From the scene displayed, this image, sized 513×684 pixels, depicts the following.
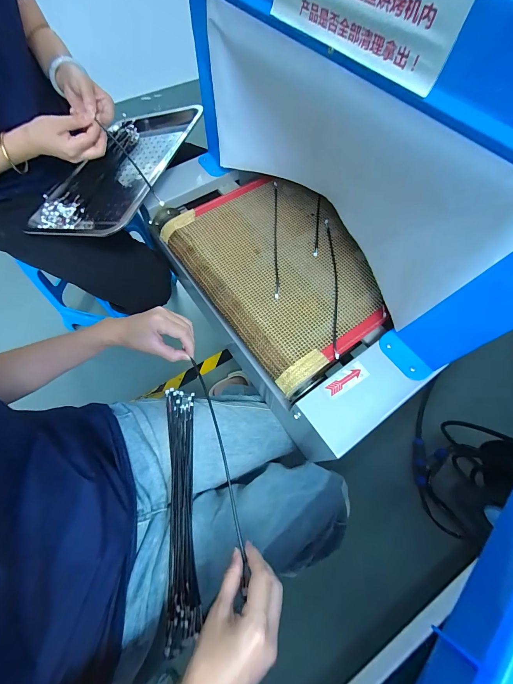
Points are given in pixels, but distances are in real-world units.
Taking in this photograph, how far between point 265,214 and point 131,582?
0.59m

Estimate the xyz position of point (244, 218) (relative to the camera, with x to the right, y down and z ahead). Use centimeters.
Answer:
(-2.4, -24.6, 55.0)

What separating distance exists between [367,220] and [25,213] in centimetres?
67.5

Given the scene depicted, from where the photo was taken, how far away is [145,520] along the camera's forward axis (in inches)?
15.94

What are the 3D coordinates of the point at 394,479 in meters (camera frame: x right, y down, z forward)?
(0.425, 0.418, 0.948)

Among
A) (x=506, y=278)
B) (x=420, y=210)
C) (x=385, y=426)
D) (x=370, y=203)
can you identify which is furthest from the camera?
(x=385, y=426)

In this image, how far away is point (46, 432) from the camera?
35.9 centimetres

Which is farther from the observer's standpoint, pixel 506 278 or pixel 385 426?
pixel 385 426

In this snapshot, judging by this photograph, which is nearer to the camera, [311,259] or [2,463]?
[2,463]

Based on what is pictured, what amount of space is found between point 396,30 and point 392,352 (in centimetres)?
35.4

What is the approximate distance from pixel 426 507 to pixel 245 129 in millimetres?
1053

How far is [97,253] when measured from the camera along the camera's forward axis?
2.016 ft

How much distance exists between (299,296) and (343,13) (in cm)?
32.6

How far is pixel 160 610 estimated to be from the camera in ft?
1.16

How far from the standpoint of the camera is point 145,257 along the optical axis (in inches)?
26.59

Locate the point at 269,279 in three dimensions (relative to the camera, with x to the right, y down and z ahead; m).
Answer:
(0.021, -0.111, 0.491)

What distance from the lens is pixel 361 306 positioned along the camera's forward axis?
0.48m

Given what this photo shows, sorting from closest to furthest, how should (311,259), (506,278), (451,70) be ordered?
1. (451,70)
2. (506,278)
3. (311,259)

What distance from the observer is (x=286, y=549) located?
0.45m

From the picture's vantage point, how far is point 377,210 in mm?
393

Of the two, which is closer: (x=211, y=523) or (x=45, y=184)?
(x=211, y=523)

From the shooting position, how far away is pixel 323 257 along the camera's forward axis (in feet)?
1.69

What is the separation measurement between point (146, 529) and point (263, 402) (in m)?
0.29
